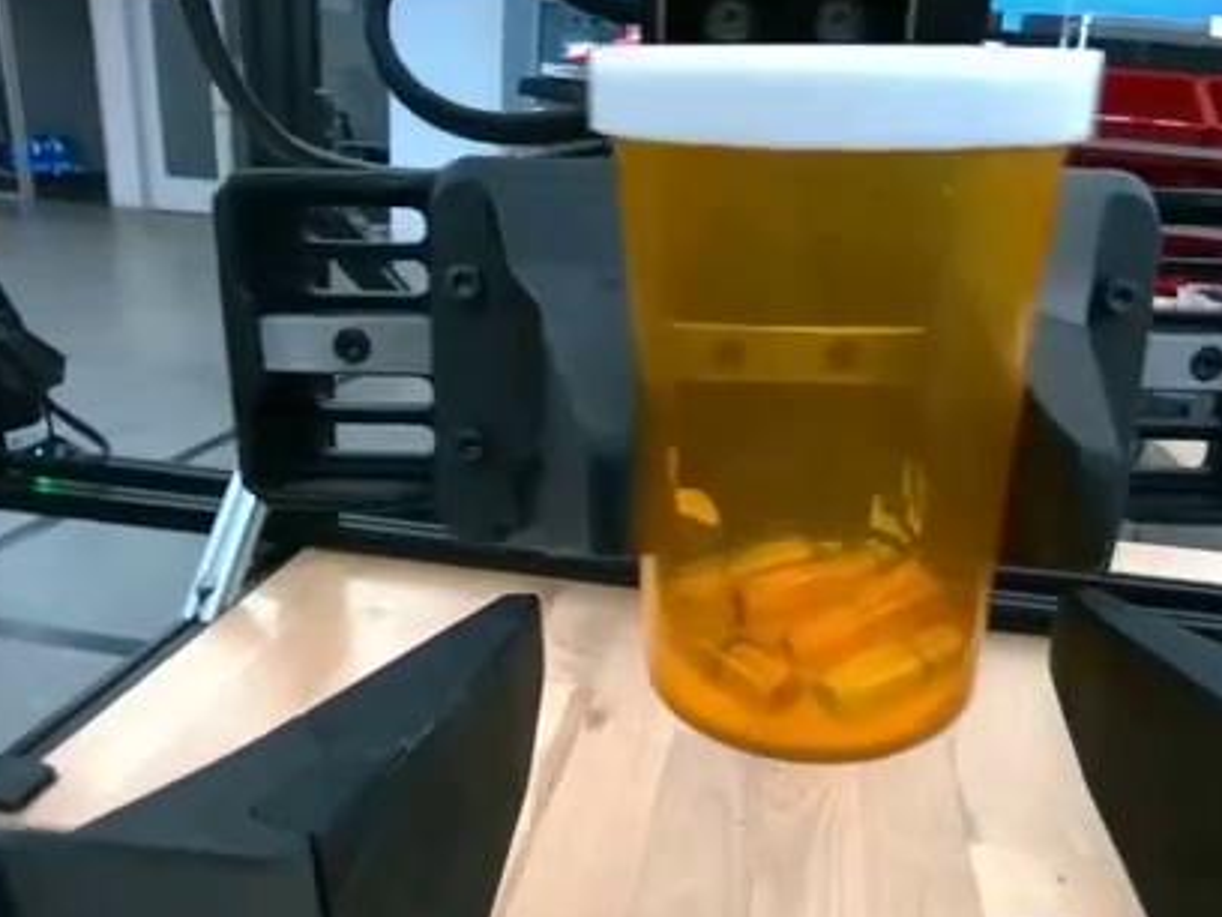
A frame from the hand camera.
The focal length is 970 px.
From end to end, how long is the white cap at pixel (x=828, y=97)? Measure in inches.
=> 1.7 in
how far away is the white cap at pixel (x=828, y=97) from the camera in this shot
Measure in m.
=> 0.074 m
